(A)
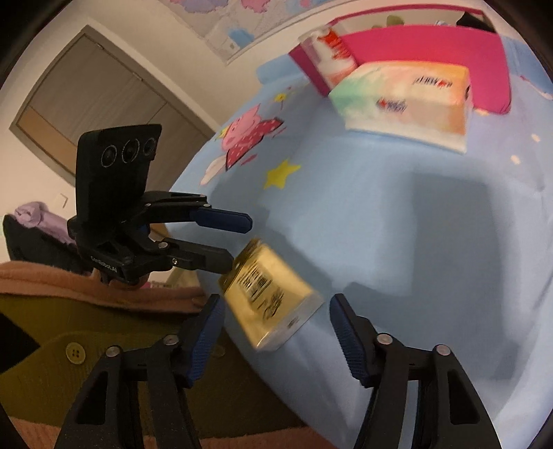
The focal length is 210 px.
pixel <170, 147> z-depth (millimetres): 1220
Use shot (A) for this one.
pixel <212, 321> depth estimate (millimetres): 95
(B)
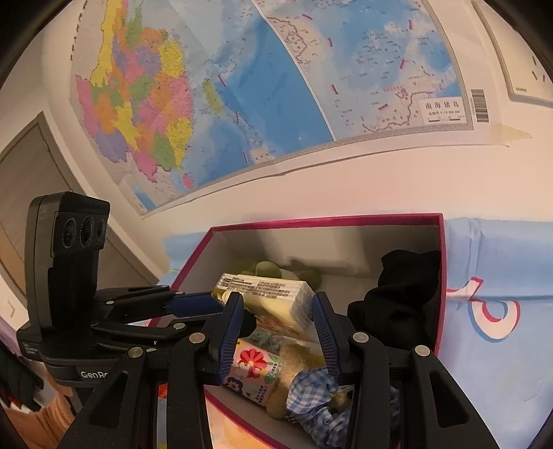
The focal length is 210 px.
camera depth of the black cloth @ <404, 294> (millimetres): 112
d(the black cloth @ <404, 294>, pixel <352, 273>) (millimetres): 116
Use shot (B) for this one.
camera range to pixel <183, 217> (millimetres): 475
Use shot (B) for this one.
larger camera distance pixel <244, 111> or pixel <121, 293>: pixel <244, 111>
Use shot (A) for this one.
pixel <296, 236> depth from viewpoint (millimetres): 178
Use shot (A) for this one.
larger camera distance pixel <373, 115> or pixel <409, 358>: pixel <373, 115>
